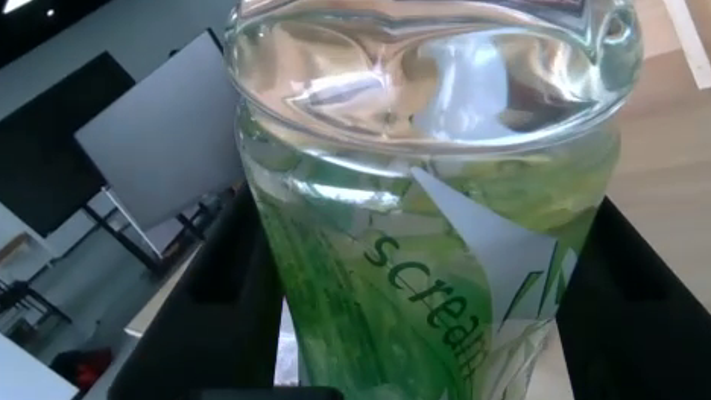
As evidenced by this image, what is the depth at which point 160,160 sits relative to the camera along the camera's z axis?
106.4 centimetres

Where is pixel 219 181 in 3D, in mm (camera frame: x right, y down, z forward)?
(-286, -40, 1068)

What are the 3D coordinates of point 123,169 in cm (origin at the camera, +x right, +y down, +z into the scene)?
(-48.6, -6.5, 106.8)

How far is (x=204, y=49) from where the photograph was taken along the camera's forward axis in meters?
0.93

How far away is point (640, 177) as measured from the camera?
48.3 centimetres

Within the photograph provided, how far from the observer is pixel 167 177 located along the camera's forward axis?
107.7cm

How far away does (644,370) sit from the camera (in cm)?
6.8

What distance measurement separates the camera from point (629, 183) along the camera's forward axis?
0.48 m

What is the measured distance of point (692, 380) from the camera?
0.07m

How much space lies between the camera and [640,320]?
76 millimetres

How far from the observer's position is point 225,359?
7.3cm
